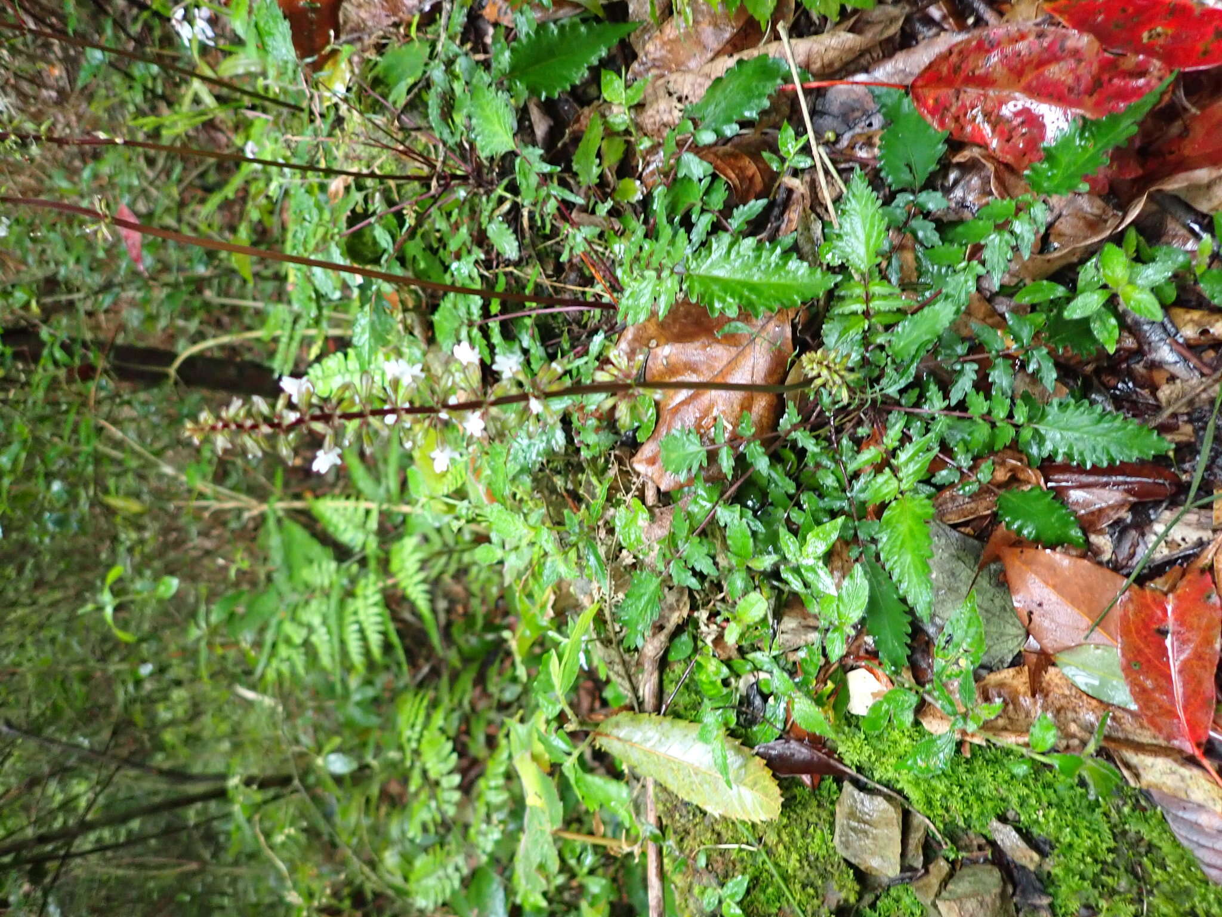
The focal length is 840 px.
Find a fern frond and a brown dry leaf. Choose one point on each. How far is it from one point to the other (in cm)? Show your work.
Fern frond: pixel (414, 583), depth ≈ 56.9 cm
Brown dry leaf: pixel (1061, 711), depth ≈ 29.8 cm
Offset across the image ≈ 29.4 cm
Depth offset = 56.9 - 29.8 = 27.1 cm
Distance = sqrt(offset across the image^2 + depth offset^2) = sqrt(29.4^2 + 27.1^2) = 40.0 cm
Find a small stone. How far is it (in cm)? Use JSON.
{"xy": [869, 831], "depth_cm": 32.1}
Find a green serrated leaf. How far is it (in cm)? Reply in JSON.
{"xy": [692, 765], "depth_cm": 34.7}
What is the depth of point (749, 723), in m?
0.350
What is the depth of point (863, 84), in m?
0.324
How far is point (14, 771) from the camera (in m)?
0.588
